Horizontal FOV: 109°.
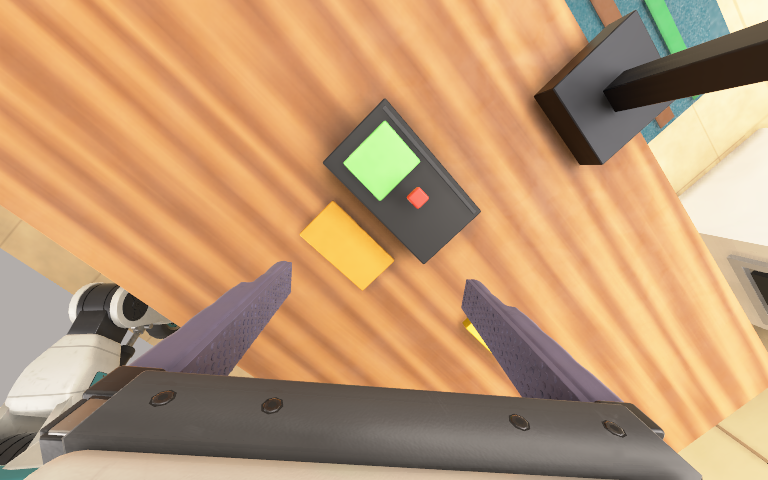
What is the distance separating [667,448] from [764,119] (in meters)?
2.04

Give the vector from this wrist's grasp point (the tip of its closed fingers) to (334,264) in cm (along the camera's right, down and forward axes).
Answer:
(-5.9, -0.3, 14.3)

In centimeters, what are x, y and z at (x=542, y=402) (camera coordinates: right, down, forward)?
(4.2, 4.3, 7.3)

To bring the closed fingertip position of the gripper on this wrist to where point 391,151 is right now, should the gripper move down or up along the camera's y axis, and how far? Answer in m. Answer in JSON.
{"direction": "up", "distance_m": 0.124}

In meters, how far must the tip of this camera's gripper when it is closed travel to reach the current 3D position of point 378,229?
0.15

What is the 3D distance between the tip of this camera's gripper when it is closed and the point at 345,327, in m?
0.20

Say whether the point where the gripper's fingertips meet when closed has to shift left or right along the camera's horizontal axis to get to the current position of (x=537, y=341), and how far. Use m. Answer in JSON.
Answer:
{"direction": "right", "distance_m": 0.074}

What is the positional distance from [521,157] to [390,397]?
35.3 cm

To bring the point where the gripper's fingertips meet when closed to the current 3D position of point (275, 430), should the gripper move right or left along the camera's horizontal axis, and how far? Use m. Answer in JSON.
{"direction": "left", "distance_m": 0.019}

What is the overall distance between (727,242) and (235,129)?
160.4cm

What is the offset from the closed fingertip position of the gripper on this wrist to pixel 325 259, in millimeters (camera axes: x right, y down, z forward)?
(-71, -9, 146)

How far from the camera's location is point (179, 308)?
34.9 centimetres

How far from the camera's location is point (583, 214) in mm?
372

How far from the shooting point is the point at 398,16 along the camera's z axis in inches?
11.44

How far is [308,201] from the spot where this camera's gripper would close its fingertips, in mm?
173

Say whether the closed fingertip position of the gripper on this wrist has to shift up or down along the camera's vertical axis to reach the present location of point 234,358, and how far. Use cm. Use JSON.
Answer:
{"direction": "down", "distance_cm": 1.8}

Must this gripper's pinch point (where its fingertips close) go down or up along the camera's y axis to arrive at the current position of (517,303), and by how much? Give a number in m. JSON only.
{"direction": "down", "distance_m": 0.058}

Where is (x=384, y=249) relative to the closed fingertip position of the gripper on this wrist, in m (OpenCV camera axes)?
(0.004, -0.022, 0.151)

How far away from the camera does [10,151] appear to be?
11.27 inches

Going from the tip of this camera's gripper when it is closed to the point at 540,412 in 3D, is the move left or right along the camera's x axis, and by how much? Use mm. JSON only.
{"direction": "right", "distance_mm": 44}
